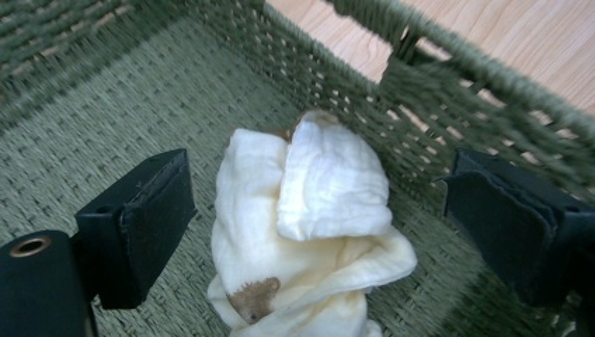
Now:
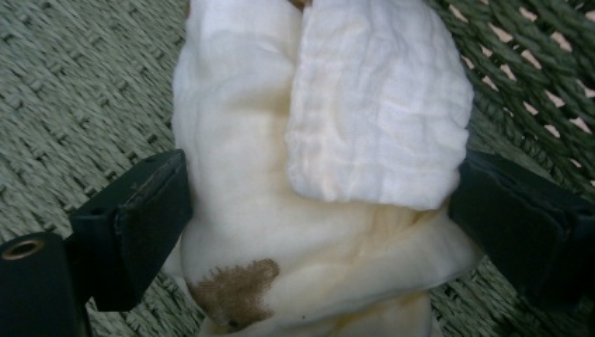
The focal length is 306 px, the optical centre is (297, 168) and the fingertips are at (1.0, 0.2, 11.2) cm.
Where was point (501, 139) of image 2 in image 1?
[421, 212]
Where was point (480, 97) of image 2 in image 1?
[404, 186]
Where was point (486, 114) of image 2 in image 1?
[410, 196]
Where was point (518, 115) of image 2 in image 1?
[427, 196]
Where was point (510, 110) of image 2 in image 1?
[423, 193]
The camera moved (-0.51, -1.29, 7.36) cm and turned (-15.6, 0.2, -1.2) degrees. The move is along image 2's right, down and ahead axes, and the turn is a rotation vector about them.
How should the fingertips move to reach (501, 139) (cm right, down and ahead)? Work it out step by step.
Same point in image 1: (421, 212)
Lens distortion: small
Without the rotation = (421, 212) rotated by (15.6, -0.2, 1.2) degrees = (419, 131)
Disparity in x = 419 - 501 = -82 px
Pixels from centre = 419 - 297 = 122 px
Depth = (focal length · move right - pixels from centre · move ahead) / disparity = (306 · (-0.51) - 122 · 7.36) / (-82) = (-156.06 - 897.92) / (-82) = -1053.98 / (-82) = 12.9 cm
Right of the camera = (x - centre x) · depth / focal length = (501 - 297) · 12.9 / 306 = 8.6 cm
Down from the camera = (y - centre y) · depth / focal length = (139 - 168) · 12.9 / 306 = -1.2 cm
From the fingertips = (right, down, depth) - fingertips = (8.6, -1.2, 12.9) - (1.0, 0.2, 11.2) = (7.6, -1.4, 1.7) cm
If I closed now, would that point be between the fingertips? no
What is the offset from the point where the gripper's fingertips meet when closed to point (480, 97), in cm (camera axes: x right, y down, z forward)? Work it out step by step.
Same point in image 1: (404, 186)
Lens distortion: small
Without the rotation = (404, 186) rotated by (15.6, -0.2, 1.2) degrees = (405, 104)
Disparity in x = 405 - 480 = -75 px
Pixels from centre = 405 - 297 = 108 px
Depth = (focal length · move right - pixels from centre · move ahead) / disparity = (306 · (-0.51) - 108 · 7.36) / (-75) = (-156.06 - 794.88) / (-75) = -950.94 / (-75) = 12.7 cm
Right of the camera = (x - centre x) · depth / focal length = (480 - 297) · 12.7 / 306 = 7.6 cm
Down from the camera = (y - centre y) · depth / focal length = (97 - 168) · 12.7 / 306 = -2.9 cm
From the fingertips = (right, down, depth) - fingertips = (7.6, -2.9, 12.7) - (1.0, 0.2, 11.2) = (6.6, -3.1, 1.5) cm
If I closed now, would that point be between the fingertips? no
